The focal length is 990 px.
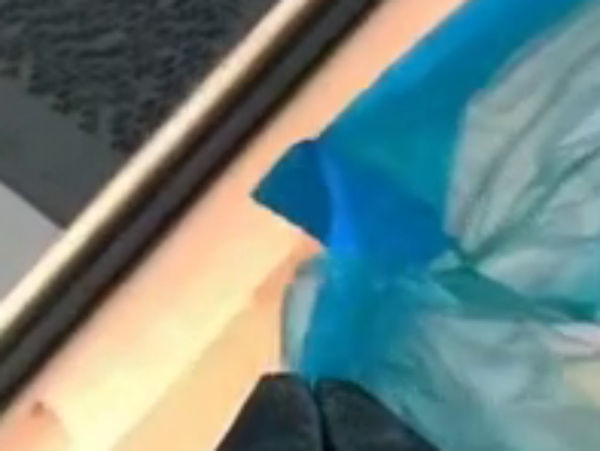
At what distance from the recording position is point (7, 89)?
2.507 ft

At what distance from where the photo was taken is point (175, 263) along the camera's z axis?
0.46 m

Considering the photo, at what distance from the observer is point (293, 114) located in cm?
47.3

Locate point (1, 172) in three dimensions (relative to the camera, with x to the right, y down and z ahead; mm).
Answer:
(-226, -40, 733)

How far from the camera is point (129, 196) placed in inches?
18.21

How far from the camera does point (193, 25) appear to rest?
0.74m

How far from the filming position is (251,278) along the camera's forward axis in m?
0.45

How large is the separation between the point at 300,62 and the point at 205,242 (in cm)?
9.7

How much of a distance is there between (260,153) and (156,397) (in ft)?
0.41

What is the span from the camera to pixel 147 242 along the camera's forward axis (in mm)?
461

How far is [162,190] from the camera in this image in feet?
1.52

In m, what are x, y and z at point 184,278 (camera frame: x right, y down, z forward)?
(-0.054, 0.025, 0.455)

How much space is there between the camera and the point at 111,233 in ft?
1.50

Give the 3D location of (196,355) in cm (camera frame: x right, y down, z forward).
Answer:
(-4.7, 5.8, 43.9)
